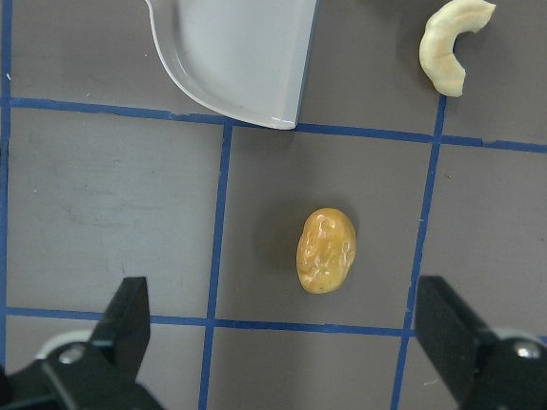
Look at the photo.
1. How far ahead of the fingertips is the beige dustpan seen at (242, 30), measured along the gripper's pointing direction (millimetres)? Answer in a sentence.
The fingertips would draw even with the beige dustpan seen at (242, 30) after a forward move of 347mm.
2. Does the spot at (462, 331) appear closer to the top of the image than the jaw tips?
No.
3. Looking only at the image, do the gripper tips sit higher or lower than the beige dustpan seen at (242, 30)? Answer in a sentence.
The gripper tips are lower in the image.
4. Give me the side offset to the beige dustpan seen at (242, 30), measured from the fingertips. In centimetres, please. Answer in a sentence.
The left/right gap between the gripper fingers and the beige dustpan seen at (242, 30) measures 2.7cm to the left.
